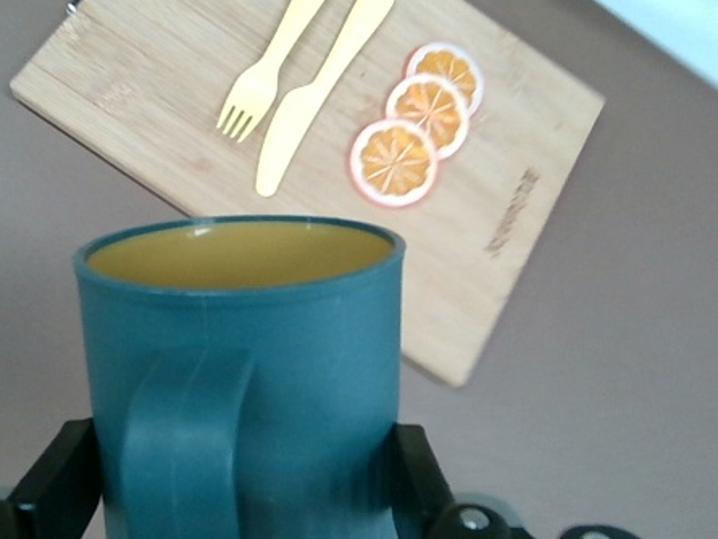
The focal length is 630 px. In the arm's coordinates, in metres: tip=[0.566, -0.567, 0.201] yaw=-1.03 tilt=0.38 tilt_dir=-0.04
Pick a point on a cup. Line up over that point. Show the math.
Cup: pixel (242, 405)
Where the gripper would land: (243, 471)
Offset right in the image ≈ -0.008 m
Offset up in the image ≈ 0.019 m
Image right, in the arm's axes = (cos(yaw), sin(yaw)) = (cos(-1.03), sin(-1.03)) = (0.515, -0.857)
Image up, in the arm's axes = (-sin(yaw), cos(yaw)) = (0.857, 0.515)
Move = offset right · image right + offset up · image up = -0.008 · (0.515, -0.857) + 0.019 · (0.857, 0.515) = (0.012, 0.017) m
Goal = tip + move = (0.566, -0.567) + (0.012, 0.017) = (0.578, -0.550) m
Length of the move = √(0.012² + 0.017²) = 0.021 m
Lined up before moving (within 0.02 m)? 0.021 ≥ 0.02, so no
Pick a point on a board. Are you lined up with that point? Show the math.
Board: pixel (165, 18)
Where the gripper would land: (243, 471)
Offset right in the image ≈ -0.022 m
Offset up in the image ≈ 0.247 m
Image right, in the arm's axes = (cos(yaw), sin(yaw)) = (cos(-1.03), sin(-1.03)) = (0.515, -0.857)
Image up, in the arm's axes = (-sin(yaw), cos(yaw)) = (0.857, 0.515)
Move = offset right · image right + offset up · image up = -0.022 · (0.515, -0.857) + 0.247 · (0.857, 0.515) = (0.200, 0.146) m
Goal = tip + move = (0.566, -0.567) + (0.200, 0.146) = (0.766, -0.421) m
Length of the move = √(0.200² + 0.146²) = 0.248 m
Lined up (within 0.02 m)? 0.248 ≥ 0.02, so no
